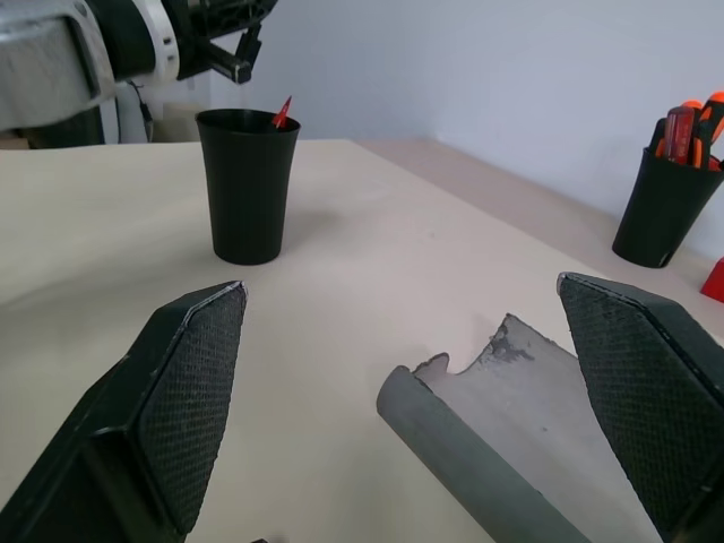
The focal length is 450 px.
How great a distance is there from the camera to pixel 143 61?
255mm

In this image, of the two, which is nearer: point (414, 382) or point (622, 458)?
point (622, 458)

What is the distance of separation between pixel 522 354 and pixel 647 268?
273 mm

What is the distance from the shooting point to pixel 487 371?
0.291m

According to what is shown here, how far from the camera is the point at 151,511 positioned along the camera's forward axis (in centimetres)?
6.2

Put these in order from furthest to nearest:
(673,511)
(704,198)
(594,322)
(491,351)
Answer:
(704,198)
(491,351)
(594,322)
(673,511)

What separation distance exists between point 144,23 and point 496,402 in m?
0.299

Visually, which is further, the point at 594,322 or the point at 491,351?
the point at 491,351

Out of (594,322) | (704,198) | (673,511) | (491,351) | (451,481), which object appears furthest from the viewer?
(704,198)

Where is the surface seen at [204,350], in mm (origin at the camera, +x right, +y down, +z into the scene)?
(-26, 14, 76)

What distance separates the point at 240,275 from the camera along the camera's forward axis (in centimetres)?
36.3

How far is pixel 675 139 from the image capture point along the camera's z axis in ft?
1.457

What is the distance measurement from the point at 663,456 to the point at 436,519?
0.164 m

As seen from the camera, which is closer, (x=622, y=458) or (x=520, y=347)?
(x=622, y=458)

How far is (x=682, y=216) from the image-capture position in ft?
1.506

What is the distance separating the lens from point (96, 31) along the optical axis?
0.753 ft

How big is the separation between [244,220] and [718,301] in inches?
17.96

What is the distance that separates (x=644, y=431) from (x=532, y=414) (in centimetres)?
21.1

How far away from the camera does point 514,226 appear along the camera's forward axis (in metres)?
0.534

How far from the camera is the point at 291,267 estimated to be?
1.257 ft

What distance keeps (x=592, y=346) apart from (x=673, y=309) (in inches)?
0.73

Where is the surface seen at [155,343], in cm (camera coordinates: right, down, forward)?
(-3.0, 1.1, 6.7)

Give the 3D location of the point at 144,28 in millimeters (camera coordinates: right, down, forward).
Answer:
(-119, -135, 247)
